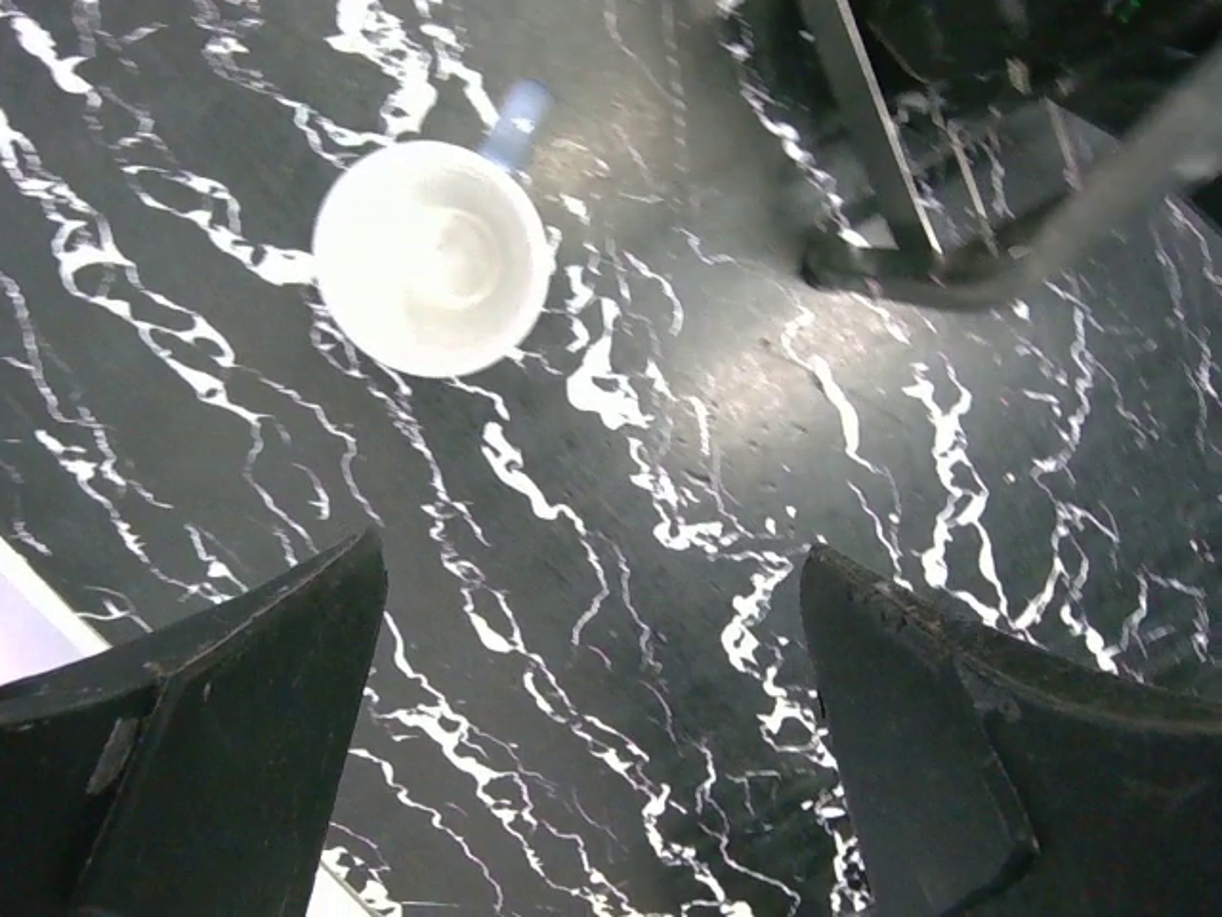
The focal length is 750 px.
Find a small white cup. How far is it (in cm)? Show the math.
Pixel: (434, 255)
Edge pixels: (428, 140), (434, 377)
Size in pixels = sqrt((434 - 428)^2 + (377 - 140)^2) = 237 px
True size: about 6.9 cm
Depth = focal length * true size / size in pixels = 750 * 6.9 / 237 = 21.8 cm
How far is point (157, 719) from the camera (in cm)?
7.4
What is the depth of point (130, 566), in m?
0.334
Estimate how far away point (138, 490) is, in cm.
32.4
